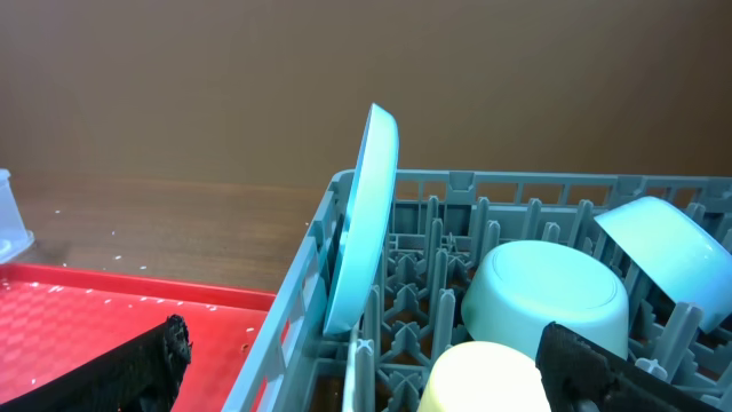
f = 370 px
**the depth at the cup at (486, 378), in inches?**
It's roughly 6.4 in from the lens.

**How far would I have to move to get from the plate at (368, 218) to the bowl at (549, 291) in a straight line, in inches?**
Approximately 5.9 in.

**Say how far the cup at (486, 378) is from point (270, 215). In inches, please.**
About 18.0 in apart.

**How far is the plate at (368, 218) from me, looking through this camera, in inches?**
Its depth is about 7.6 in.

